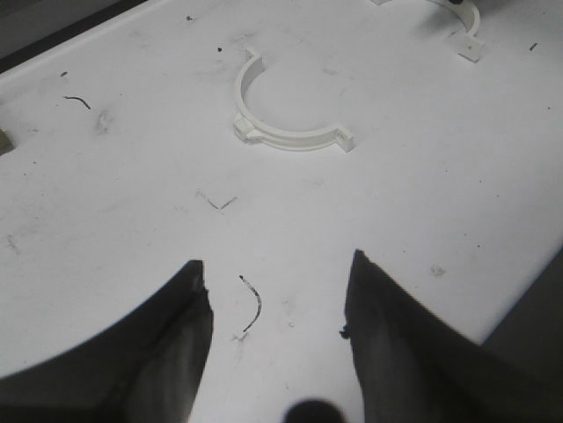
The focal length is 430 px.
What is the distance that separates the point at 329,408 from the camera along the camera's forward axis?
0.918ft

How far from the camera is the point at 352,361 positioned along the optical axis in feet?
0.956

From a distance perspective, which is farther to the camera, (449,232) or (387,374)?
(449,232)

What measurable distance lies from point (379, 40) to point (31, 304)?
1.336 feet

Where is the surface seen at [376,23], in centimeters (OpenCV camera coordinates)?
(10.5, -18.7, 48.2)

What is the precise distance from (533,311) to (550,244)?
59 millimetres

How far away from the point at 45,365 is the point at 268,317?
0.251 m

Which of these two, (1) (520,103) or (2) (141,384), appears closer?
(2) (141,384)

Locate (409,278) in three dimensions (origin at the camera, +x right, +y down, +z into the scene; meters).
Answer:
(0.096, 0.065, 0.326)

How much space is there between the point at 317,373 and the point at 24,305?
217 mm

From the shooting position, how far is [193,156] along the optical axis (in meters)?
0.388

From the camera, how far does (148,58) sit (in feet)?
1.493

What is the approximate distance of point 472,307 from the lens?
313mm

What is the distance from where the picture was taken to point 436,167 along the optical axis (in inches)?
14.91

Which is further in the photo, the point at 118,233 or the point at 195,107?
the point at 195,107

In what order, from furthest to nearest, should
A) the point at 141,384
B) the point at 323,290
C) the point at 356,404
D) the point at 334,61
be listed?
the point at 334,61
the point at 323,290
the point at 356,404
the point at 141,384

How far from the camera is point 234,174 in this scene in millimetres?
377

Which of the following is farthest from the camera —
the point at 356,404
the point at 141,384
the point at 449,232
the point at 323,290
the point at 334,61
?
the point at 334,61

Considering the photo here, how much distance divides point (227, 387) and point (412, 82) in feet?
1.068

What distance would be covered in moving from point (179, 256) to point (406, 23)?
1.156 feet

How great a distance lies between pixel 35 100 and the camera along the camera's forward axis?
426 mm

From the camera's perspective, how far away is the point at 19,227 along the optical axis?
35.2cm

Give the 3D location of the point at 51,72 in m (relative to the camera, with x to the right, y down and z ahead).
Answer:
(-0.236, -0.122, 0.445)
